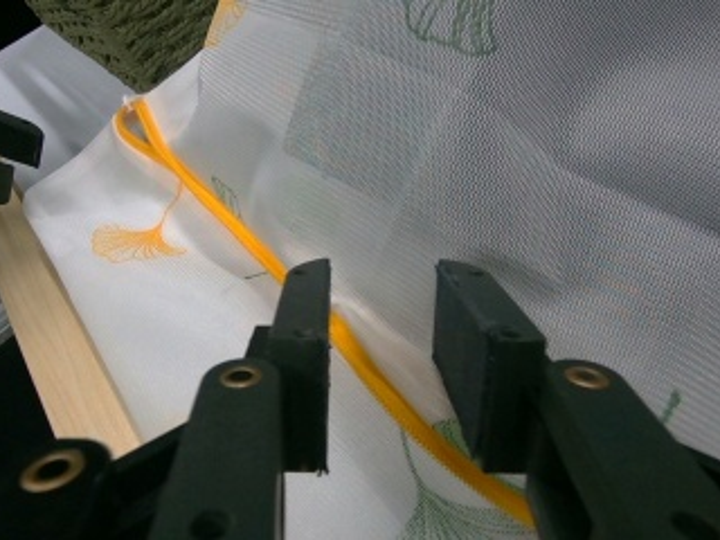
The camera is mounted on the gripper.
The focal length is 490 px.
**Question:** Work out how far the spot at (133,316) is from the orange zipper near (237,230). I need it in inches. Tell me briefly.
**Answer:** Roughly 2.2 in.

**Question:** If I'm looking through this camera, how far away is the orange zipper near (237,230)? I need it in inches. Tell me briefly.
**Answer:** About 7.8 in from the camera.

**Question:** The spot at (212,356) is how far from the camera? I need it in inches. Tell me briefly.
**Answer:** Estimated at 6.9 in.

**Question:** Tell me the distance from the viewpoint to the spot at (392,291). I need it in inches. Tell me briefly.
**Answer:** Close to 6.1 in.

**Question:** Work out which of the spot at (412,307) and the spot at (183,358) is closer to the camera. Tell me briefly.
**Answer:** The spot at (412,307), by the look of it.

